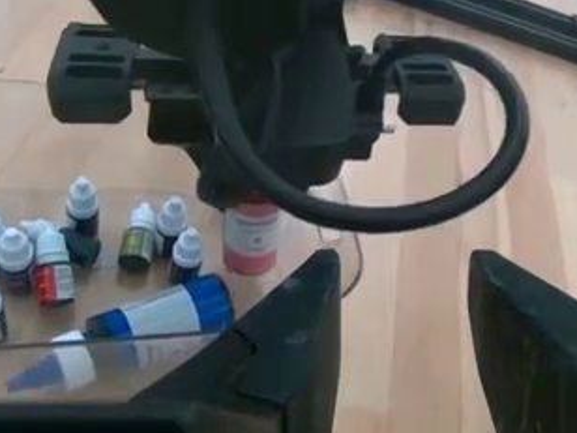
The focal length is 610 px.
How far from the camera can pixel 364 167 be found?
505 millimetres

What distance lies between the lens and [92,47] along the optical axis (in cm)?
27.0

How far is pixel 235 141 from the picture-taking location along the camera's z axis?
16.2cm

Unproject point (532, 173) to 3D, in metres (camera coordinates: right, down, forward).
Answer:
(0.230, -0.040, 0.552)

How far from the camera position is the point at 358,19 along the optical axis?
0.645m

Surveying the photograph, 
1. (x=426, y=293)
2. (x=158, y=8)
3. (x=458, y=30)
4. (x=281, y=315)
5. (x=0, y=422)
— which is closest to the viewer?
(x=0, y=422)

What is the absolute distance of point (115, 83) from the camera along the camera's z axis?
0.864 ft

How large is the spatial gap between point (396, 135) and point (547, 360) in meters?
0.483

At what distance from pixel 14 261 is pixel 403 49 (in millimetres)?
238

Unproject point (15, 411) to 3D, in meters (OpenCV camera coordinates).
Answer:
(-0.015, 0.011, 0.036)

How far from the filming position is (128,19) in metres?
0.182

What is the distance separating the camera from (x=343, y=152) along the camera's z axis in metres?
0.237

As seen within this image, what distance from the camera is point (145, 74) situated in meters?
0.272

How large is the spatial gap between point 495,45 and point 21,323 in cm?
57.4

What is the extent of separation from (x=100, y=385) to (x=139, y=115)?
22.0cm

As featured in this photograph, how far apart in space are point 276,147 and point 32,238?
213 mm

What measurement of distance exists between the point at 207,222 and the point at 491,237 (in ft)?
0.758

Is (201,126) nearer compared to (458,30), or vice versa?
(201,126)

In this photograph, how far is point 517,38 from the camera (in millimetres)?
695

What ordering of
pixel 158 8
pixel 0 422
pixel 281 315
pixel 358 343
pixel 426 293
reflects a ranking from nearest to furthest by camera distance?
pixel 0 422 → pixel 281 315 → pixel 158 8 → pixel 358 343 → pixel 426 293

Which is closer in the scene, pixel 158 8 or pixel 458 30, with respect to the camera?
pixel 158 8

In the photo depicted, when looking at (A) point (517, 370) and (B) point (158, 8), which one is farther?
(B) point (158, 8)

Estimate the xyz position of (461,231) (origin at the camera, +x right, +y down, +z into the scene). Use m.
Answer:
(0.141, 0.012, 0.485)
